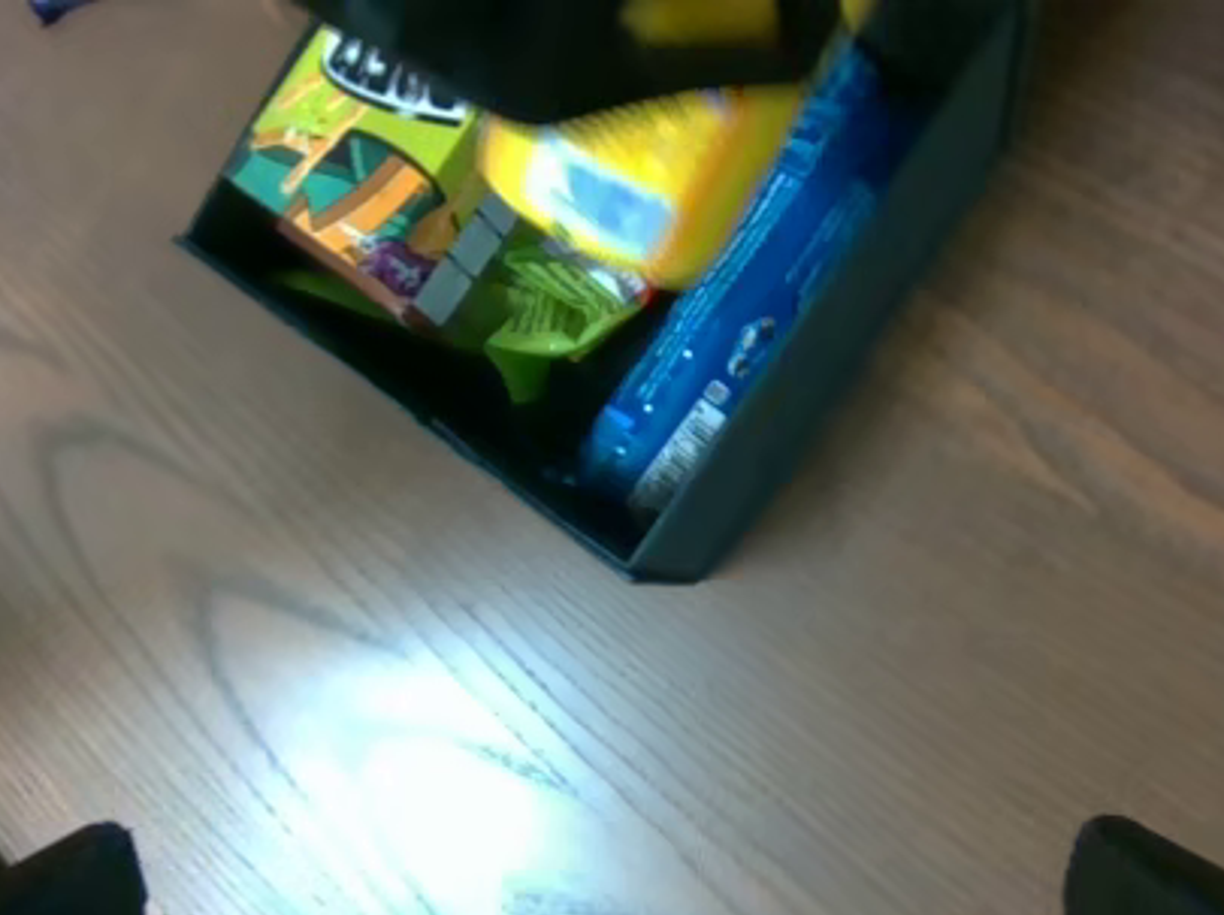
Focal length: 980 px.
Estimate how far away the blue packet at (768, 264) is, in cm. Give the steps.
Real size ≈ 15.1 cm
Edges: (613, 500), (884, 89)
Apparent size = √((884 - 613)² + (500 - 89)²) = 492 px
Distance = focal length · real size / apparent size = 980 · 15.1 / 492 = 30.1 cm
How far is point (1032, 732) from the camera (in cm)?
30.5
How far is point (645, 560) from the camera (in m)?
0.27
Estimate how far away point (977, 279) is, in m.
0.32
